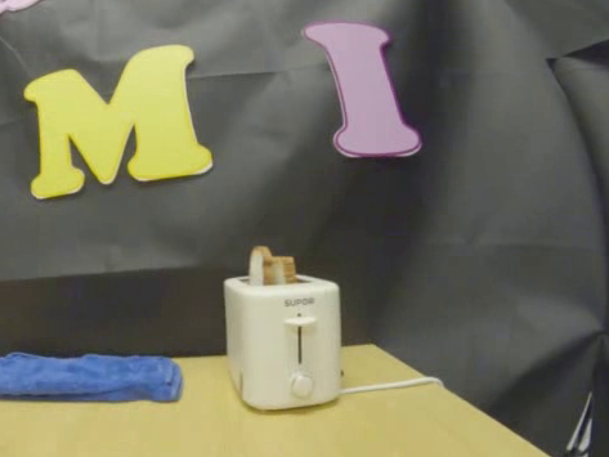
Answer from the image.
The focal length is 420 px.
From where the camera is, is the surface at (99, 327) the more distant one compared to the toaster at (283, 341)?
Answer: yep
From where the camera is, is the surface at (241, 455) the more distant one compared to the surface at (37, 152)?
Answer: nope
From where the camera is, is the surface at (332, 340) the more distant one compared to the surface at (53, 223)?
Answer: nope
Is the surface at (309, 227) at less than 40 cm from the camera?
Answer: nope
